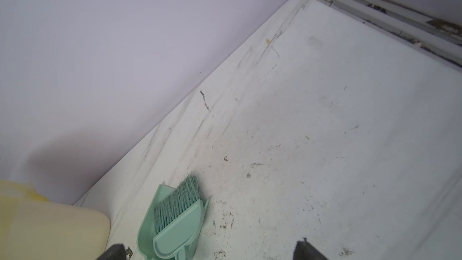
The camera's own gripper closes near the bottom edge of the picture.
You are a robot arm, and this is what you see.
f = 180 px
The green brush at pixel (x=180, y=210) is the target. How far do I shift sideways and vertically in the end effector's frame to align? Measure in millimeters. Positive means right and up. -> (-49, -161)
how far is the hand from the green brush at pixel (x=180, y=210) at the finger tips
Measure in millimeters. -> 256
